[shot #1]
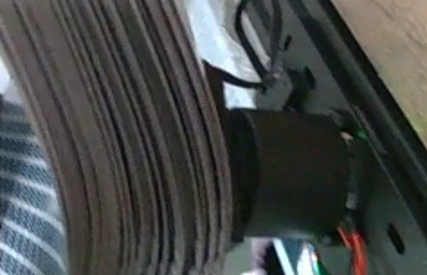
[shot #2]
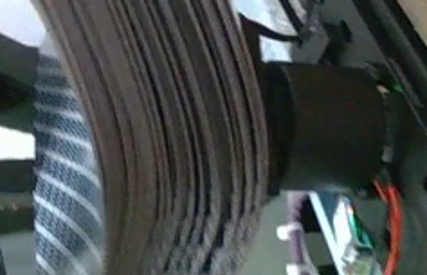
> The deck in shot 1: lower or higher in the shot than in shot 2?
Lower
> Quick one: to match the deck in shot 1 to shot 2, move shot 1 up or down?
Up
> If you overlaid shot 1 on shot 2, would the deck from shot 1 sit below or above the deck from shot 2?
Below
